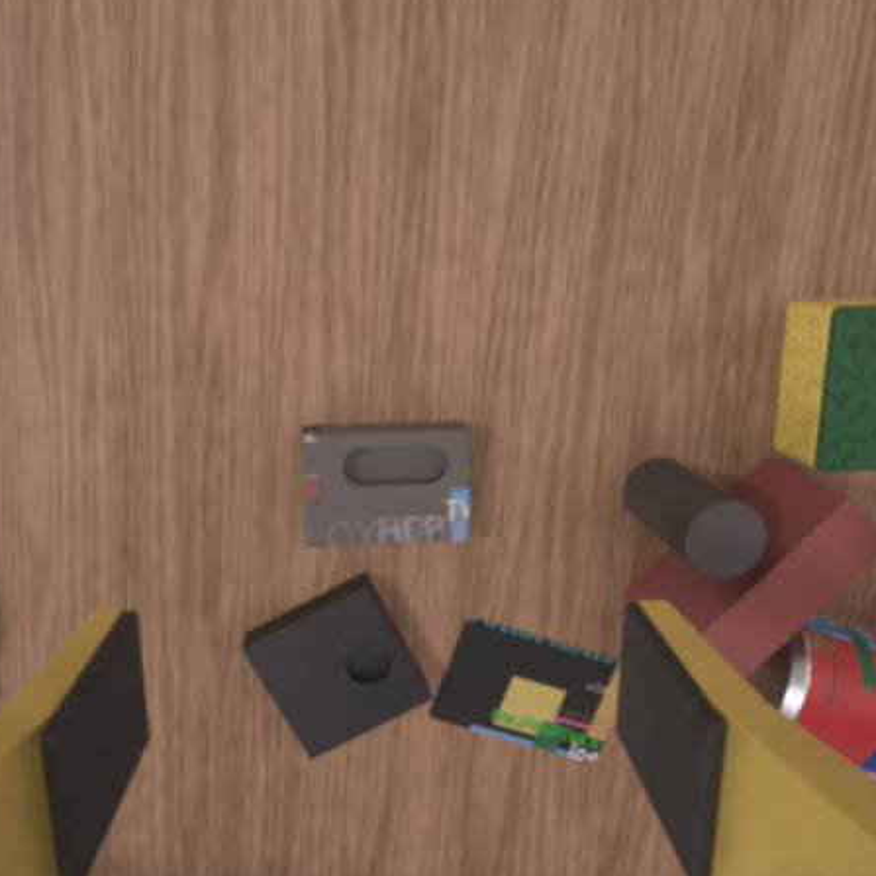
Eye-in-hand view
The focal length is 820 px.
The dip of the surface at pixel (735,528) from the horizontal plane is 0 degrees.
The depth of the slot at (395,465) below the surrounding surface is 0.8 cm.
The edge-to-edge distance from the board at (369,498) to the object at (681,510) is 7.1 cm.
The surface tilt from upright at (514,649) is 90 degrees.
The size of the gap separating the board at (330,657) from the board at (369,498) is 1.9 cm.
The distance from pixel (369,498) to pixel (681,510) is 12.0 cm.
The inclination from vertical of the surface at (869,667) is 42 degrees.
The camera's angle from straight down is 15 degrees.
